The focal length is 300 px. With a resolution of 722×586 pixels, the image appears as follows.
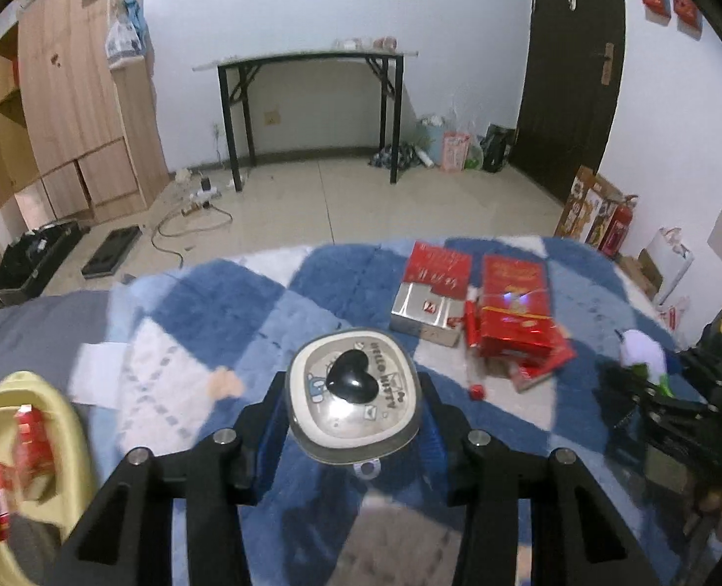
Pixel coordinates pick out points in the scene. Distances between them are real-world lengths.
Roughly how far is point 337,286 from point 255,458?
211 millimetres

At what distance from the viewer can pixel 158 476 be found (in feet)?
0.182

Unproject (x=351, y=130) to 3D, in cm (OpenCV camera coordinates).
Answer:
(-5.5, -104.3, 173.9)

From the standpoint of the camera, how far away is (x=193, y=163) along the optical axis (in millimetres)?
1644

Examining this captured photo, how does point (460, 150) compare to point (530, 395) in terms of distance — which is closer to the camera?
point (530, 395)

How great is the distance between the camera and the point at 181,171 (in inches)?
62.01

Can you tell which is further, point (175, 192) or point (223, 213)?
point (175, 192)

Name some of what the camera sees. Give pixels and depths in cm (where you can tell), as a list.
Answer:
- pale yellow plastic tub (72, 452)
- silver-and-red flat box (427, 299): 23.3 cm
- shiny red carton (516, 309): 19.8 cm
- rounded-square container (353, 401): 8.3 cm
- quilted blue-and-white checked bedspread (195, 324): 23.8 cm

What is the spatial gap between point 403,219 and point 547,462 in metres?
1.298

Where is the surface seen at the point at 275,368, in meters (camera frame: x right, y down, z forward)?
(-0.064, 0.056, 0.216)

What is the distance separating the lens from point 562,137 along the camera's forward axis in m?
1.420

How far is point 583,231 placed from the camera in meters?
1.062

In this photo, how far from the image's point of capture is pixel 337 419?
0.260ft

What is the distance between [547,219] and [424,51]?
1259mm

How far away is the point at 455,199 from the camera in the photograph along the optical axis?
4.881 ft

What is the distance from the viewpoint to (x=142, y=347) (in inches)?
8.62

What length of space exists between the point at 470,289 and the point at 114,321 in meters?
0.358

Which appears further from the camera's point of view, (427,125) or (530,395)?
(427,125)
